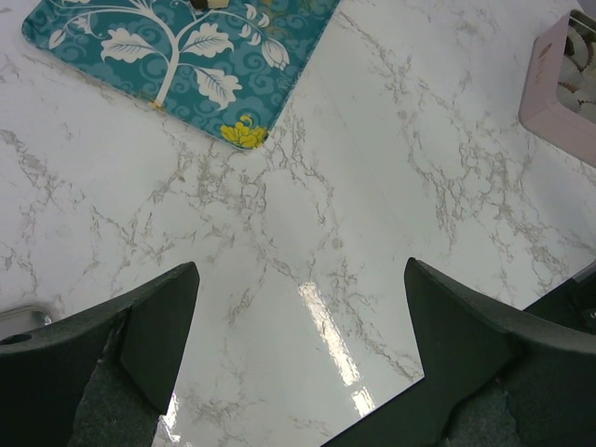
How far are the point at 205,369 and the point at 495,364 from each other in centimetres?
30.8

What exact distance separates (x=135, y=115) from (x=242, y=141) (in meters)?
0.11

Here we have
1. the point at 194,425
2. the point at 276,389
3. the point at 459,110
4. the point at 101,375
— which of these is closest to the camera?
the point at 101,375

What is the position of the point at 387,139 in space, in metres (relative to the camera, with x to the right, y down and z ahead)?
(0.104, -0.105, 0.446)

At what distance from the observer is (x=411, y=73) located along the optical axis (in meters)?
0.48

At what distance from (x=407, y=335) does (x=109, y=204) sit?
1.091ft

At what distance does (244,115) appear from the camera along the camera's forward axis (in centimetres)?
40.3

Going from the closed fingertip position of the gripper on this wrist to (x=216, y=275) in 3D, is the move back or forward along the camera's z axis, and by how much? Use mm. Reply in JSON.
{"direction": "forward", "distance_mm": 208}

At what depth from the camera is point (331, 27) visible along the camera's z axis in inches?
18.40

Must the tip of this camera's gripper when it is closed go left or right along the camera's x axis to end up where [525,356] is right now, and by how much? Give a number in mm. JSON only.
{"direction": "right", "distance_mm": 43}

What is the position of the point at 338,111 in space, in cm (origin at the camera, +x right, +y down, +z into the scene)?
(4.3, -13.7, 43.9)

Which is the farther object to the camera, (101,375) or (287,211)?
(287,211)

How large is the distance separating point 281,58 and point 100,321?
0.41 m

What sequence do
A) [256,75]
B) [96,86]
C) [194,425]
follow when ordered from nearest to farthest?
[194,425], [96,86], [256,75]

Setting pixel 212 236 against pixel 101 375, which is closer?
pixel 101 375

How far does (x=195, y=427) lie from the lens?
321mm

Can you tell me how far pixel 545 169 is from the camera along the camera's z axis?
1.637ft

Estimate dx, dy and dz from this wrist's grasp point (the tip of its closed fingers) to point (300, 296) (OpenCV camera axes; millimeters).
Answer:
(-1, 55, 224)

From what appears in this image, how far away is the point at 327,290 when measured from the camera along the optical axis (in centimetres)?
38.2

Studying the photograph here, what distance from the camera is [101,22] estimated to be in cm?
38.8

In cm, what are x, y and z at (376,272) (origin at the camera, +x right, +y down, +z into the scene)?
(8.1, 5.2, 40.0)

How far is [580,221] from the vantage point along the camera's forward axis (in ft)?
1.62

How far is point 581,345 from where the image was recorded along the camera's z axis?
6.2 cm

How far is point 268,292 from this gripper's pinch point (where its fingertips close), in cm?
22.5

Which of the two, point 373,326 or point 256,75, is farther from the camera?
point 256,75

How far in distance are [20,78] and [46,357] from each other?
41.3 centimetres

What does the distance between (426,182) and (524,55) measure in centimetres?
29.4
